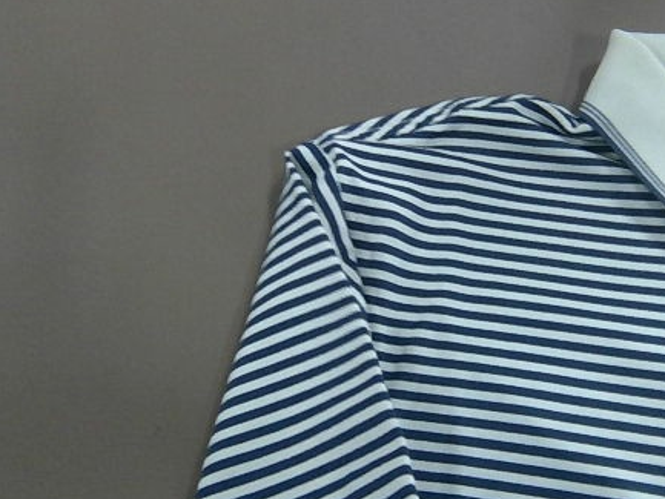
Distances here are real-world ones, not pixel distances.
The segment joining point (149, 79) and point (226, 370) has a length of 12.5 centimetres.
Between point (613, 72) and point (512, 123), the distance is 4.6 centimetres.
The z-distance from the camera to point (183, 344) is 24.8 centimetres.
